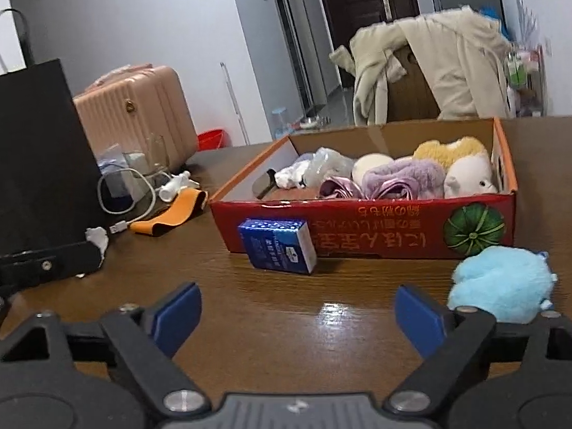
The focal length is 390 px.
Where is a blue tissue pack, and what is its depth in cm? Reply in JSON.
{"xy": [277, 252], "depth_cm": 38.7}
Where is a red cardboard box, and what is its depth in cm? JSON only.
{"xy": [370, 236], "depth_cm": 37.0}
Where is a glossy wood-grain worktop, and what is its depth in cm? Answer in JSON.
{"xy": [350, 321], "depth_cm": 31.4}
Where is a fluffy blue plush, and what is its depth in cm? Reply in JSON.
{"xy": [502, 283], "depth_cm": 25.5}
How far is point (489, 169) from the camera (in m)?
0.406
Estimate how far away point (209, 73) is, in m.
2.991
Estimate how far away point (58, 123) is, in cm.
57.3
